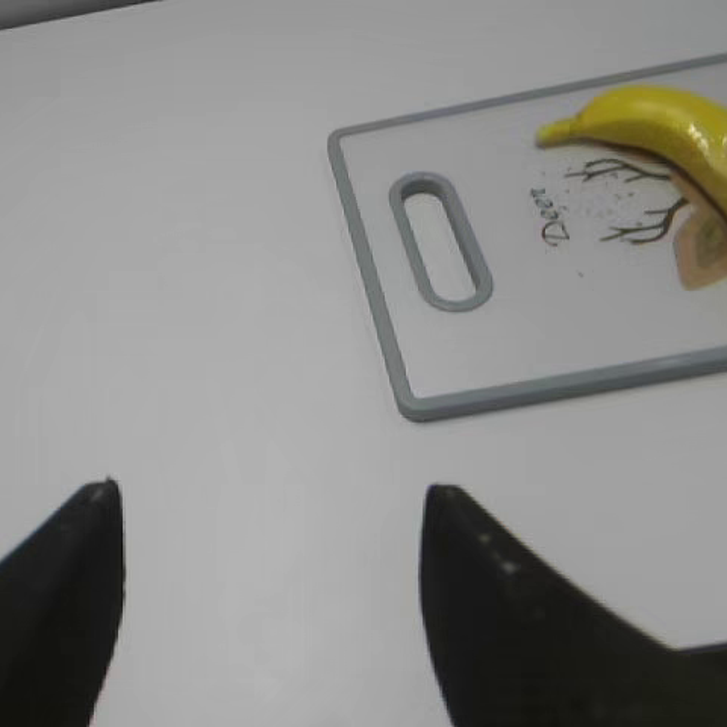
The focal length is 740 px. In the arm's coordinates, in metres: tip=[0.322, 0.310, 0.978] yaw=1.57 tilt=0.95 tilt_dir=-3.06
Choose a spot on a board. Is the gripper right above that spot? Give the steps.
Board: at (376, 273)
Spot straight below the gripper: (322, 720)
Error right in the image ≈ 0.040 m
Error up in the image ≈ 0.228 m
Image right, in the arm's axes = (cos(yaw), sin(yaw)) = (cos(1.57), sin(1.57)) = (0.001, 1.000)
Image up, in the arm's axes = (-sin(yaw), cos(yaw)) = (-1.000, 0.001)
Move = error right · image right + error up · image up = 0.040 · (0.001, 1.000) + 0.228 · (-1.000, 0.001) = (-0.228, 0.040) m
New position = tip + move = (0.322, 0.310) + (-0.228, 0.040) = (0.094, 0.350) m
Distance to move = √((-0.228)² + 0.040²) = 0.231 m
Lined up (within 0.02 m)? 0.231 ≥ 0.02, so no
